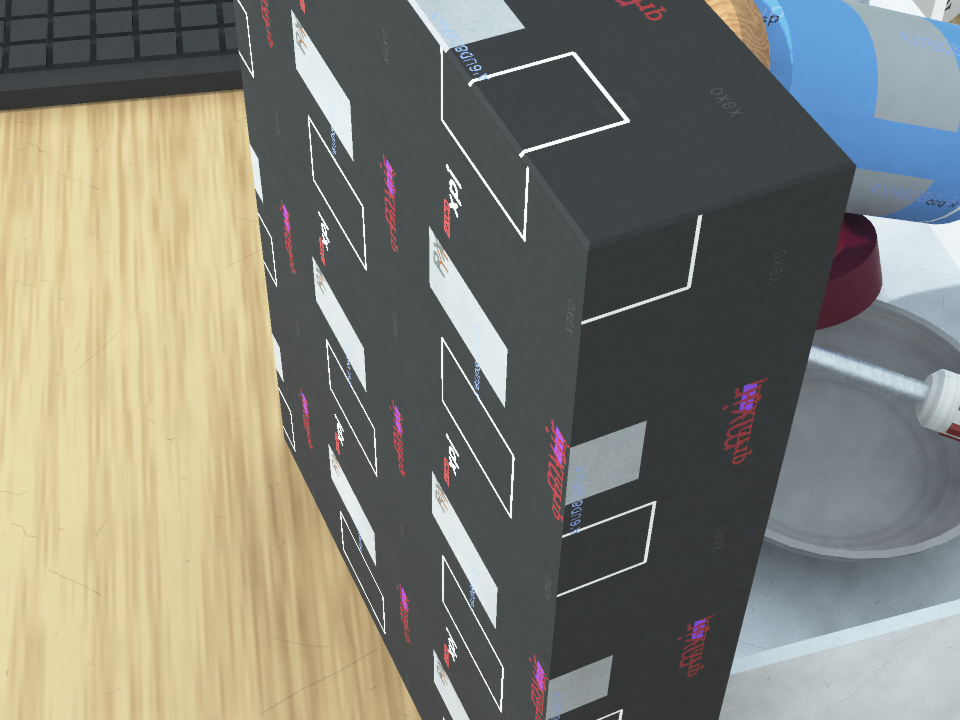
Give an estimate of the distance between pixel x=951, y=524 and pixel x=853, y=620.
(A) 7.3 centimetres
(B) 11.5 centimetres
(C) 18.2 centimetres
(D) 4.6 centimetres
Answer:
D
need distance pixel x=476, y=77 to pixel x=607, y=464
(A) 13.5 centimetres
(B) 39.8 centimetres
(C) 23.1 centimetres
(D) 7.8 centimetres
Answer:
D
Straight-line distance, pixel x=133, y=376 to pixel x=609, y=353?
(A) 12.9 centimetres
(B) 60.1 centimetres
(C) 21.6 centimetres
(D) 36.0 centimetres
Answer:
D
Check which of pixel x=951, y=524 and pixel x=825, y=257 is farther from the camera.
(A) pixel x=825, y=257
(B) pixel x=951, y=524
Answer:
B
Nearer to camera: pixel x=476, y=77, or pixel x=853, y=620?
(A) pixel x=476, y=77
(B) pixel x=853, y=620
Answer:
A
What distance is pixel x=133, y=376 from the camera at?
(A) 61.3 centimetres
(B) 91.5 centimetres
Answer:
A
How much distance separates the camera from pixel x=609, y=353?
(A) 79.3 centimetres
(B) 47.8 centimetres
(C) 28.8 centimetres
Answer:
C
